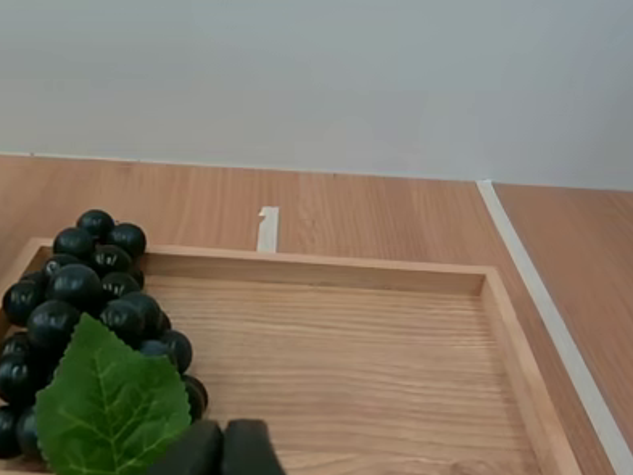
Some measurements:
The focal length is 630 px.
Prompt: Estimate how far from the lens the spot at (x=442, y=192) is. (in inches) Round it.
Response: About 19 in.

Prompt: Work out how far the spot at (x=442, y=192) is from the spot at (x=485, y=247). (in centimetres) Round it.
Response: About 8 cm.

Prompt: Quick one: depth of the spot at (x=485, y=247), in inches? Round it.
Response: About 16 in.

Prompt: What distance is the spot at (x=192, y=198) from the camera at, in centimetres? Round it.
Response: About 44 cm.

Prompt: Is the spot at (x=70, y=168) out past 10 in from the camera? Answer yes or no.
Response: Yes.

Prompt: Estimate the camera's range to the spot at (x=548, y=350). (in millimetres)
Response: About 333 mm.

